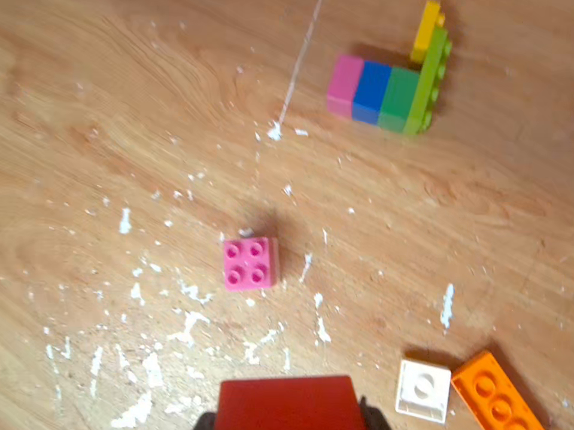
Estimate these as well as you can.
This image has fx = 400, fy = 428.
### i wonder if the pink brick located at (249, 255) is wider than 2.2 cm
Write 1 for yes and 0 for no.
1

